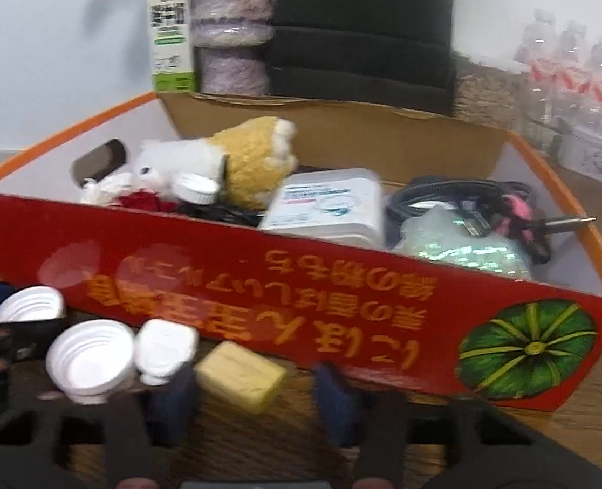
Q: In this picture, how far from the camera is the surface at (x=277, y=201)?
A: Around 21.6 centimetres
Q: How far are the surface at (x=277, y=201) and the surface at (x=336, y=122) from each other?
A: Around 15.0 centimetres
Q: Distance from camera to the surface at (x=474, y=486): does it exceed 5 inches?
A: No
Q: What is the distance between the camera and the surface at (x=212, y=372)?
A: Around 15.4 centimetres
